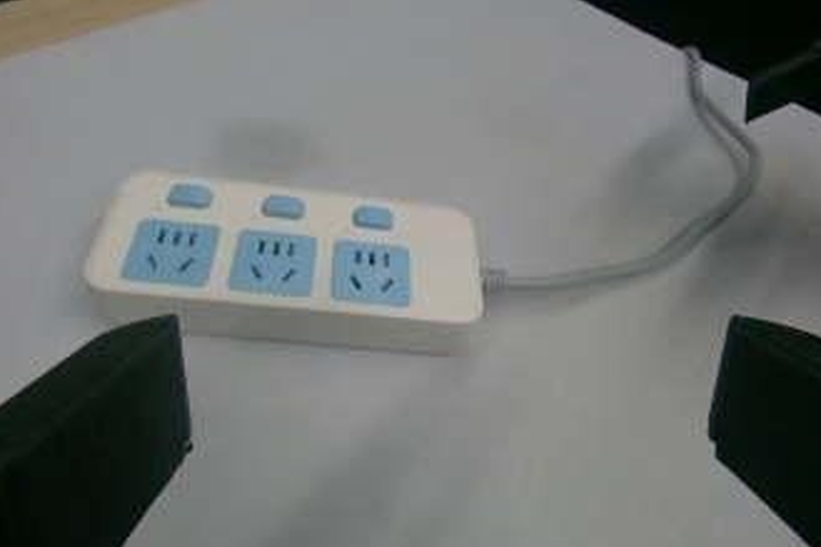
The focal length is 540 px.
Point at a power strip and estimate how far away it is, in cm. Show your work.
Location: (275, 263)
Opposite edges: (95, 243), (477, 285)
Apparent span = √((477 − 95)² + (285 − 243)²) = 384 px
Real span ≈ 16.5 cm
Depth = focal length × real span / apparent span = 540 × 16.5 / 384 = 23.2 cm
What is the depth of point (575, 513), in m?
0.221
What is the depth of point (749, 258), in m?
0.335
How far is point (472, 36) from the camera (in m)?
0.439
